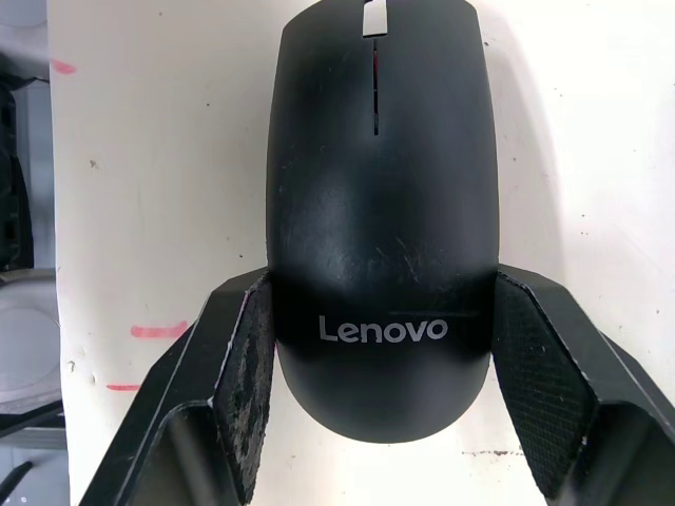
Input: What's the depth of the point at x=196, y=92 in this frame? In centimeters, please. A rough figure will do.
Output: 14 cm
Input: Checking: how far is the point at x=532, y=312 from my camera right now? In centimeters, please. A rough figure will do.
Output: 7 cm
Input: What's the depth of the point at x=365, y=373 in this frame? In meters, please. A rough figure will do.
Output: 0.08 m
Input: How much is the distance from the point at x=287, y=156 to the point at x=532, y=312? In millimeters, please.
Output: 60 mm
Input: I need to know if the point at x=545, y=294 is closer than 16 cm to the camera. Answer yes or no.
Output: yes
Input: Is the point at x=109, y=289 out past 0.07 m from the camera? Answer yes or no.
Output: yes
